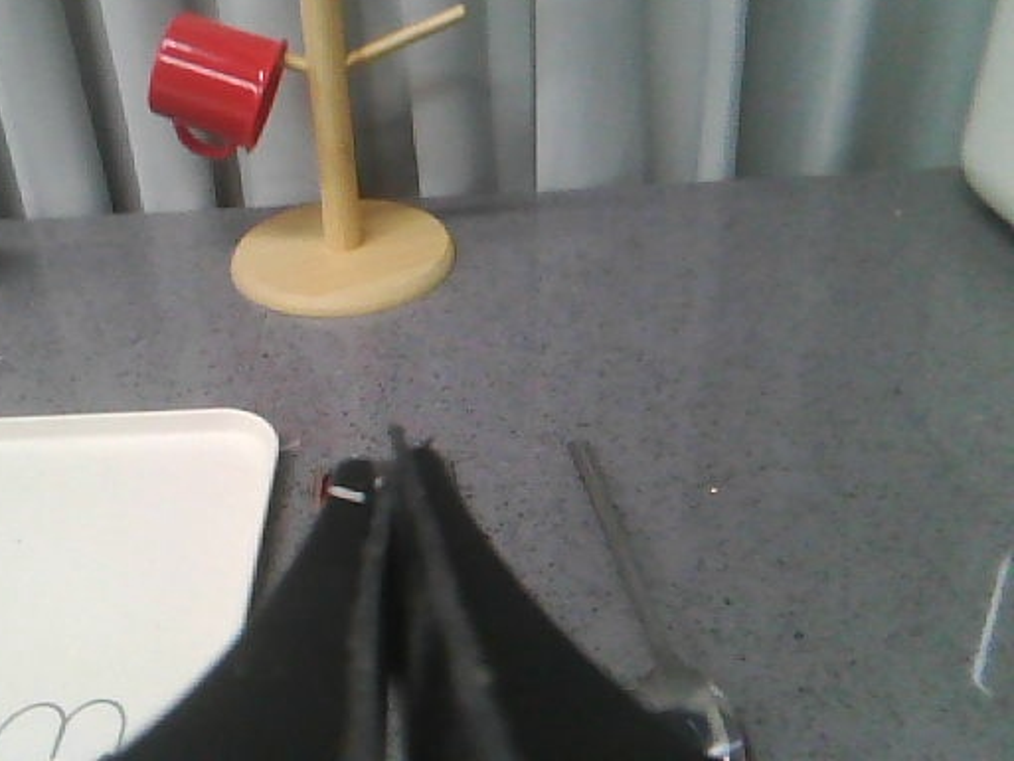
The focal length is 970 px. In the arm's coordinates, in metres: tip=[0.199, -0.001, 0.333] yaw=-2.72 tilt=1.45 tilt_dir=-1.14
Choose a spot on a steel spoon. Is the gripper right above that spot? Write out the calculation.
Steel spoon: at (637, 595)
Where the gripper would land: below the image
Error right in the image ≈ 0.073 m
Error up in the image ≈ 0.195 m
Image right, in the arm's axes = (cos(yaw), sin(yaw)) = (cos(-2.72), sin(-2.72)) = (-0.912, -0.409)
Image up, in the arm's axes = (-sin(yaw), cos(yaw)) = (0.409, -0.912)
Move = error right · image right + error up · image up = 0.073 · (-0.912, -0.409) + 0.195 · (0.409, -0.912) = (0.013, -0.208) m
Goal = tip + move = (0.199, -0.001) + (0.013, -0.208) = (0.212, -0.209) m
Length of the move = √(0.013² + (-0.208)²) = 0.208 m
Lined up (within 0.02 m)? 0.208 ≥ 0.02, so no
